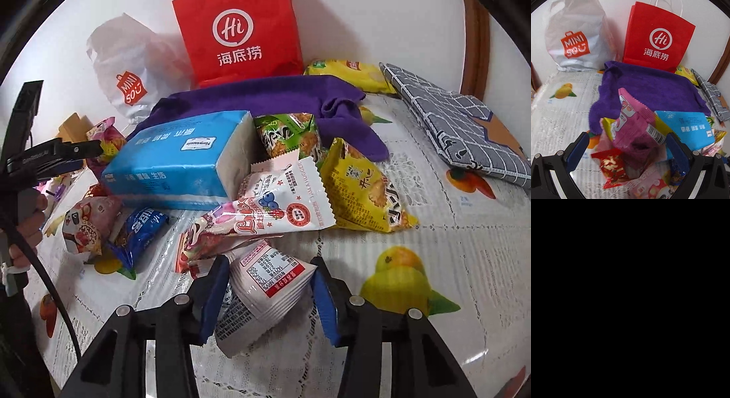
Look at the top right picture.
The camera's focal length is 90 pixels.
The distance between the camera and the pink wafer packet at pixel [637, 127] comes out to 4 in.
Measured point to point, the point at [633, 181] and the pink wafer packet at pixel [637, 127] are 3 in apart.
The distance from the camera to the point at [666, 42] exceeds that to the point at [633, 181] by 7 in.
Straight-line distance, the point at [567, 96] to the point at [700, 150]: 15 in.
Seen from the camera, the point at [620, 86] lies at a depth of 10 in.
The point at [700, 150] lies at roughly 7 in from the camera.
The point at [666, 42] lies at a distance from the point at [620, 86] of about 9 in.
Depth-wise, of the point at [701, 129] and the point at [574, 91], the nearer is the point at [701, 129].
